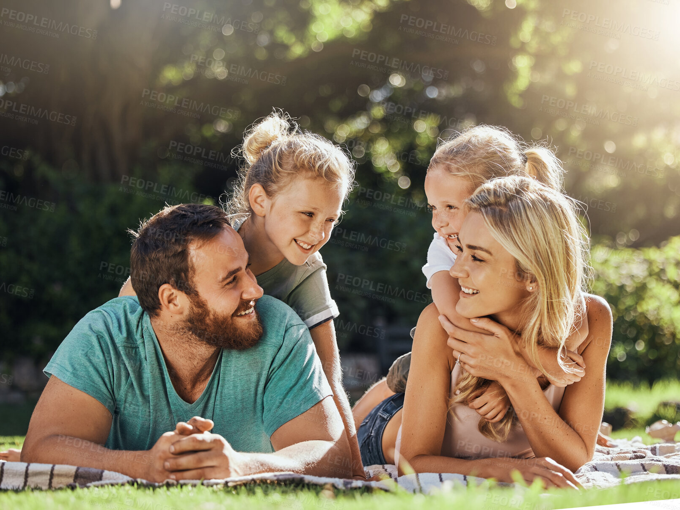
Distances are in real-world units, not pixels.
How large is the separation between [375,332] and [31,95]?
6.77 meters

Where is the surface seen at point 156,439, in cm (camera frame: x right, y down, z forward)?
(-85, 85, 287)

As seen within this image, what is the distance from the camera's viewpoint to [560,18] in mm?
11271

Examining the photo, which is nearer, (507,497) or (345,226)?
(507,497)

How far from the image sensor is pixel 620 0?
34.2 feet

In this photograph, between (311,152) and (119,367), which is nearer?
(119,367)

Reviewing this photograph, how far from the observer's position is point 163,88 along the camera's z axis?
1129 cm

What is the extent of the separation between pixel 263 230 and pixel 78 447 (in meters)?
1.65

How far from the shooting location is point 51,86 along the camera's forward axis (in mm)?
9913

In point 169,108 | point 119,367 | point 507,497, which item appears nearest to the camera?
point 507,497

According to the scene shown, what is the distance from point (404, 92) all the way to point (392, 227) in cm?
579

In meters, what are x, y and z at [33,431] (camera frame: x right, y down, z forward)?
(-1.29, 0.74, 2.62)

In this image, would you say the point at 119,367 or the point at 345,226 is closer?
the point at 119,367

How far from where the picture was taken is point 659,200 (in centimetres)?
1599

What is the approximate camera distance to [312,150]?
369cm

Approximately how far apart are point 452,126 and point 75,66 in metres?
7.67

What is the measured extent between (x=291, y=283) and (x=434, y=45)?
9.45m

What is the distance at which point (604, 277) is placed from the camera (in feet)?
25.5

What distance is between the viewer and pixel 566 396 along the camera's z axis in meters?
2.99

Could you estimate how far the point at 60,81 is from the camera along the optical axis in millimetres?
9786

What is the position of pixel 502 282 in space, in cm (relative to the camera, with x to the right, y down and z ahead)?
(73, 12, 281)

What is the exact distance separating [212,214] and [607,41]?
35.1 ft

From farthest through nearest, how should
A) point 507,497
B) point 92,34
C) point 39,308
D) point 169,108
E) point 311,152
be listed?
point 169,108 > point 92,34 > point 39,308 > point 311,152 > point 507,497
